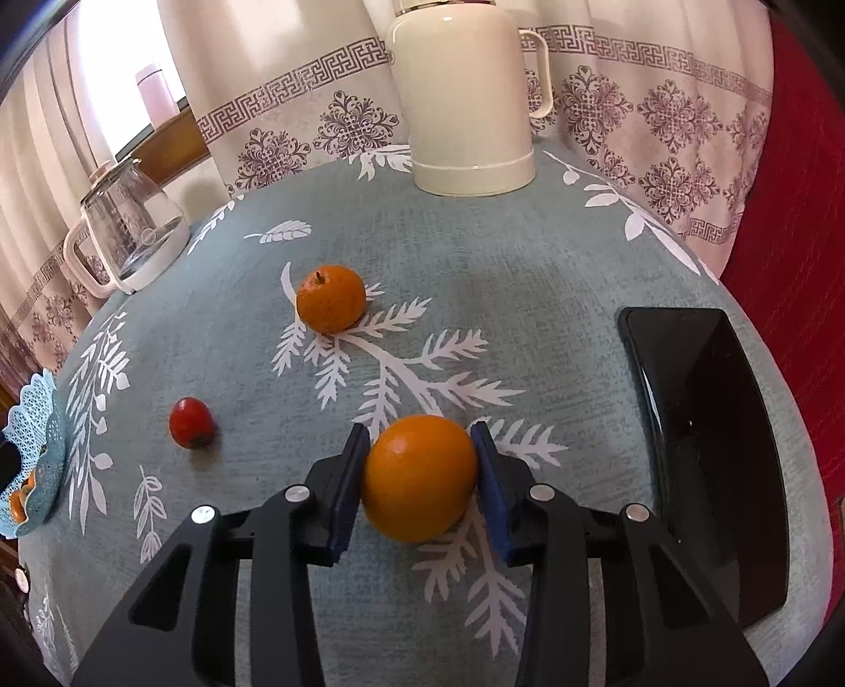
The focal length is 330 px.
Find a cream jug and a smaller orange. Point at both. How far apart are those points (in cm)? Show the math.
Cream jug: at (470, 84), depth ~ 19.1 cm
Smaller orange: at (332, 294), depth ~ 16.4 cm
Gap across the image ~ 19.8 cm
Depth gap = 19.1 - 16.4 = 2.7 cm
Total distance = sqrt(gap across the image**2 + depth gap**2) = sqrt(19.8**2 + 2.7**2) = 20.0 cm
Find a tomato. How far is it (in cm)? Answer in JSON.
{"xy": [191, 425], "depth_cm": 13.8}
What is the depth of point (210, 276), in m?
0.275
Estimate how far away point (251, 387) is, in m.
0.168
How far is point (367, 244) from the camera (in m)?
0.235
